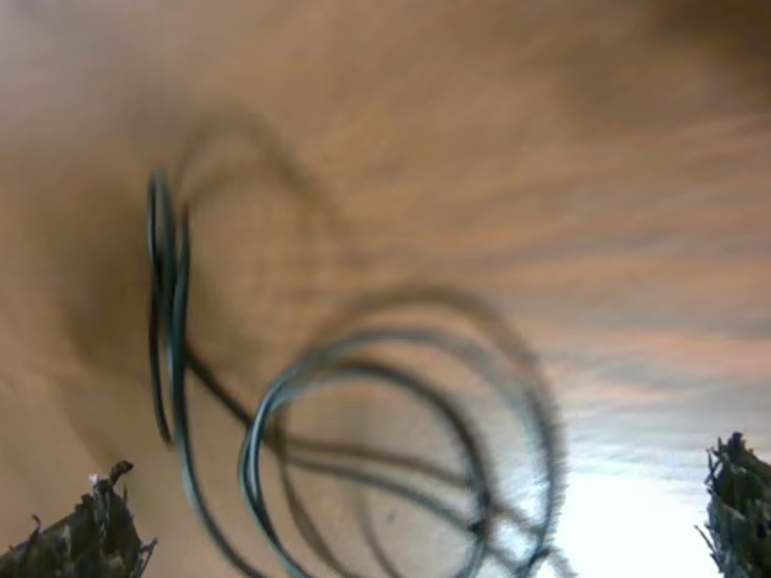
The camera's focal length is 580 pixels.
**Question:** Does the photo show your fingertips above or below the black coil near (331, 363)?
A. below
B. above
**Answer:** A. below

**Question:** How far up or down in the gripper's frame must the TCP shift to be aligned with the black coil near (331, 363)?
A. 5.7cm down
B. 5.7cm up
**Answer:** A. 5.7cm down

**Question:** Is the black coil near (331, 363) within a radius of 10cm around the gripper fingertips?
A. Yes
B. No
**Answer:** B. No

